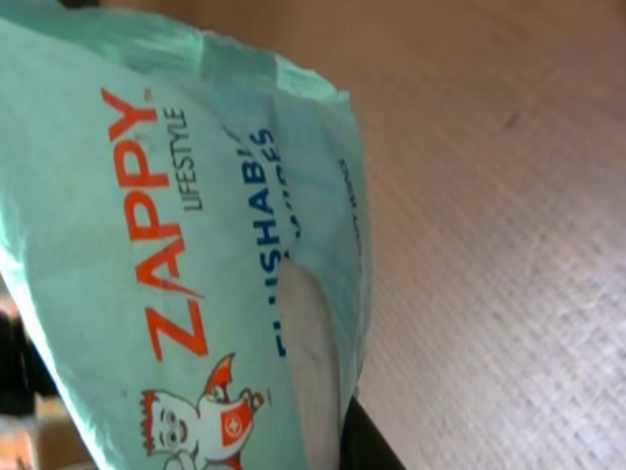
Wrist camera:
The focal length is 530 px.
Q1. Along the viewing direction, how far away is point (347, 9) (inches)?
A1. around 8.0 in

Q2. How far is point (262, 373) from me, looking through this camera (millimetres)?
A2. around 67 mm

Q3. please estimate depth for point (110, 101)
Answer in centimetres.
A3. around 6.9 cm

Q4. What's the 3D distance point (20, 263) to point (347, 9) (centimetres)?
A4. around 17.4 cm

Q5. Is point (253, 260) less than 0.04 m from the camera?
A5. no

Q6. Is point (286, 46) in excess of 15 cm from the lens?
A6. yes

